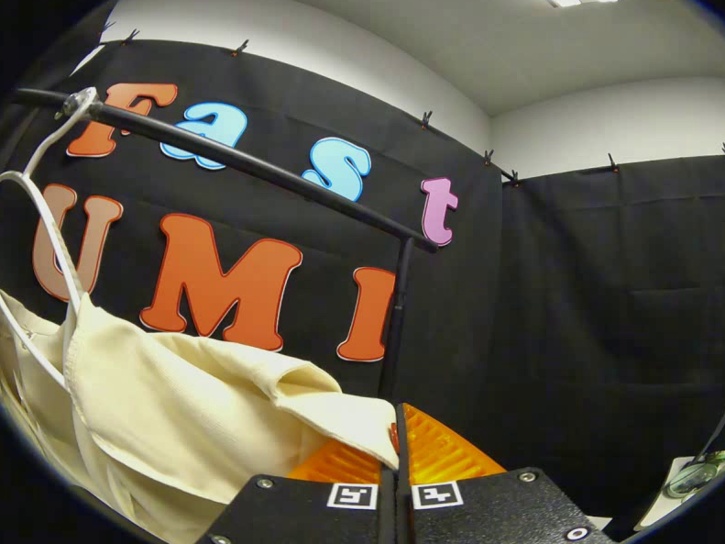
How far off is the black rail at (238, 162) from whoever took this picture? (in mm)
213 millimetres
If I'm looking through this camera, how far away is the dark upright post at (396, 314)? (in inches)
15.1 inches
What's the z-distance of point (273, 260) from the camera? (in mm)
714 millimetres
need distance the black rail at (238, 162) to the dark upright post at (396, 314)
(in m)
0.279 metres
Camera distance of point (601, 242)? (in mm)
835 millimetres
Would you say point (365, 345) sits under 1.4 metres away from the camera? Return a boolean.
true
